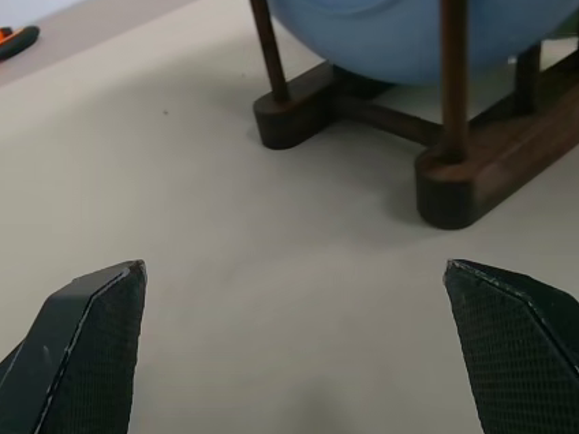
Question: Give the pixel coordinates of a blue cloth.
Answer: This photo doesn't show any blue cloth.

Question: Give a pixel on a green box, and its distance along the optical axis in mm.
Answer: I can't spot any green box.

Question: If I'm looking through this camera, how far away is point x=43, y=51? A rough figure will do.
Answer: ~470 millimeters.

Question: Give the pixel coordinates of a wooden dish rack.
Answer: x=520, y=130

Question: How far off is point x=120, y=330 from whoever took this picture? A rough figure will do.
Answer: ~83 millimeters.

